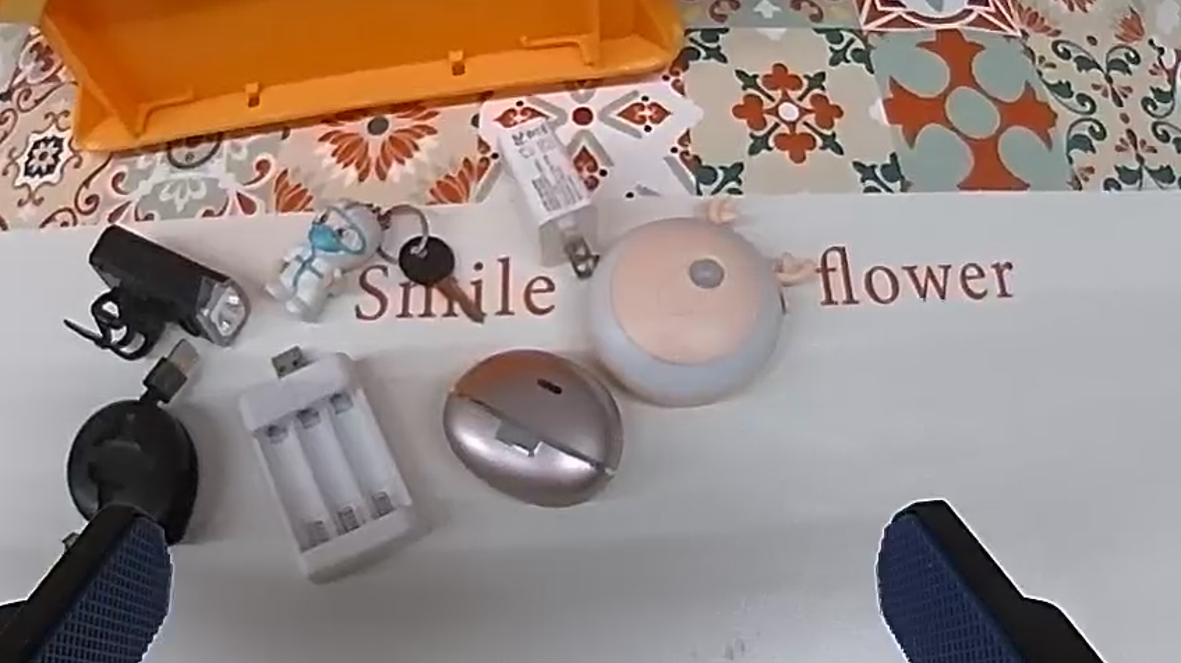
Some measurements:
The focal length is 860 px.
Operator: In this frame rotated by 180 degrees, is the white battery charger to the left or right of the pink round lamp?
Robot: right
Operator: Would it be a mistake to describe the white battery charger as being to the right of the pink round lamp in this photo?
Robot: yes
